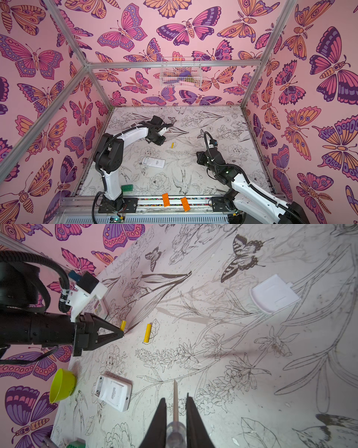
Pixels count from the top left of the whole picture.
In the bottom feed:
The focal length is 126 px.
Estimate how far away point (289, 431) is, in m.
0.137
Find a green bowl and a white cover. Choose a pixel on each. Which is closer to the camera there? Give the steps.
Green bowl: at (62, 387), depth ≈ 43.4 cm
White cover: at (275, 297), depth ≈ 17.4 cm
Compare the depths: 17.4 < 43.4
Closer to the camera: white cover
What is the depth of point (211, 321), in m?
0.223
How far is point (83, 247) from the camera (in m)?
0.572
